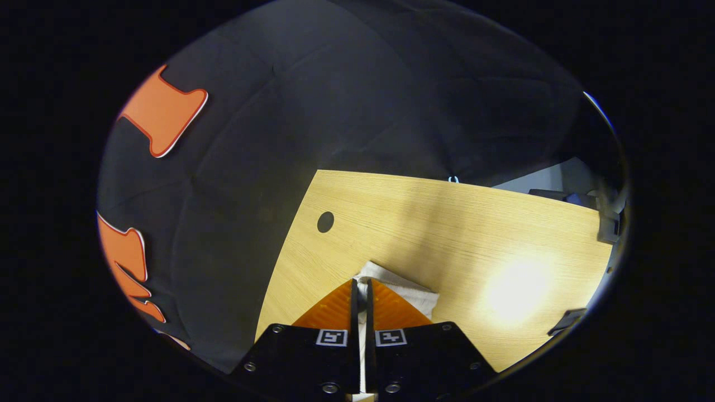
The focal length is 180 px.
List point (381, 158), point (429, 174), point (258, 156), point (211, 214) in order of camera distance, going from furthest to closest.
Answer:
1. point (429, 174)
2. point (381, 158)
3. point (258, 156)
4. point (211, 214)

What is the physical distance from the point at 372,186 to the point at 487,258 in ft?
0.891

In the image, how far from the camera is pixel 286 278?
42.0cm

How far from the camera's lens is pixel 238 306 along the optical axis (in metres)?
0.367

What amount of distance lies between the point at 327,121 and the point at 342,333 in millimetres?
520

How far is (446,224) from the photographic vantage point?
254 mm

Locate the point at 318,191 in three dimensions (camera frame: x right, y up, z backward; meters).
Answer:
(-0.113, 0.043, -0.490)

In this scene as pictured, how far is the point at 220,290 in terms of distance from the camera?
320mm

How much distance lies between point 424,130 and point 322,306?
0.642 meters

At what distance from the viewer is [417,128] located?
1.774ft

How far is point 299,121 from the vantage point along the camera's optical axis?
420mm

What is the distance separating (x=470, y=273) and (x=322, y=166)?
0.503 metres

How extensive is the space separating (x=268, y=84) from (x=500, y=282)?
630 mm

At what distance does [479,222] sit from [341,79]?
0.492 meters

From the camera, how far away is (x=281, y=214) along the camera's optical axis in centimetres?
46.5

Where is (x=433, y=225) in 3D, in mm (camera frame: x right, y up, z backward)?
(119, -37, -265)

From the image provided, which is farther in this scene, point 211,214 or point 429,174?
point 429,174

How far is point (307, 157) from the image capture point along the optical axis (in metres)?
0.495

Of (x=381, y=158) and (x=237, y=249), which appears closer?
(x=237, y=249)

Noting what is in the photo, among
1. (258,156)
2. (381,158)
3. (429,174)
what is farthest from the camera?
(429,174)

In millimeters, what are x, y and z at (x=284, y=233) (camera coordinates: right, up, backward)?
(-215, -93, -484)

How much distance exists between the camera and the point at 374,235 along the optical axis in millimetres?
322

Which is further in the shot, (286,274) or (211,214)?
(286,274)
